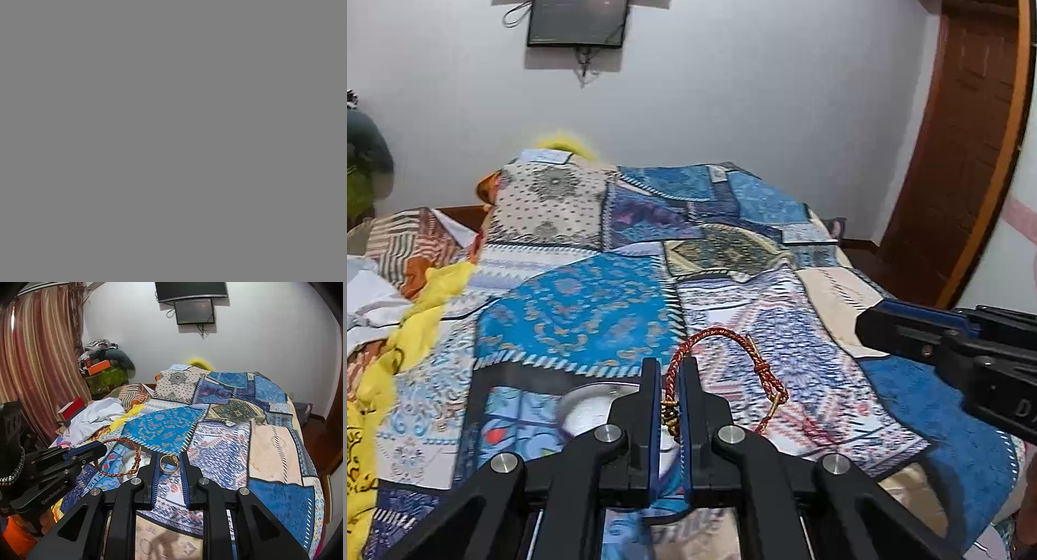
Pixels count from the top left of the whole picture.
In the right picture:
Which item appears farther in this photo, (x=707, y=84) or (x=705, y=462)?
(x=707, y=84)

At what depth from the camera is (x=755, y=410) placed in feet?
0.808

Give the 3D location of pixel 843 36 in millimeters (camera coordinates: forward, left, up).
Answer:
(1319, -835, 1301)

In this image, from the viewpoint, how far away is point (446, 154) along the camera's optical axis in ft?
3.761

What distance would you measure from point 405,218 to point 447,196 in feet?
2.150

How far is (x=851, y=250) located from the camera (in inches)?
86.69

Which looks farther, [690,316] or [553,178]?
[553,178]

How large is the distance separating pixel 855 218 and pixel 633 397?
2325 millimetres

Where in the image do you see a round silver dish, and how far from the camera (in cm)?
(589, 405), 24.7 cm

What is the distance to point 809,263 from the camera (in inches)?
27.75

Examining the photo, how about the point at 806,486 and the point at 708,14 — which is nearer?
the point at 806,486

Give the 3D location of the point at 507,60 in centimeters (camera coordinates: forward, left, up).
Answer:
(102.5, 75.0, 92.4)

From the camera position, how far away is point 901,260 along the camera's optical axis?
1928 millimetres

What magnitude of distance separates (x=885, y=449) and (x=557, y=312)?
0.341 m

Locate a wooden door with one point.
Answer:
(961,123)

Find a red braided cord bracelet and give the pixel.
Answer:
(715,340)

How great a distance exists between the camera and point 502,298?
1.076 feet

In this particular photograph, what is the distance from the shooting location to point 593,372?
11.84 inches

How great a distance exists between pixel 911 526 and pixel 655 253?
0.515 meters

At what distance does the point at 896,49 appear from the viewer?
140.4cm
